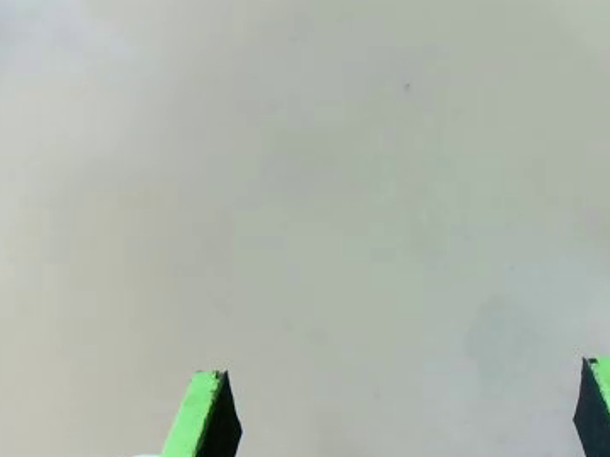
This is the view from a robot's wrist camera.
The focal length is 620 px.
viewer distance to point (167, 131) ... 36.2 cm.
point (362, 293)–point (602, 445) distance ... 15.5 cm.
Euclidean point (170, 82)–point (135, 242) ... 11.6 cm.
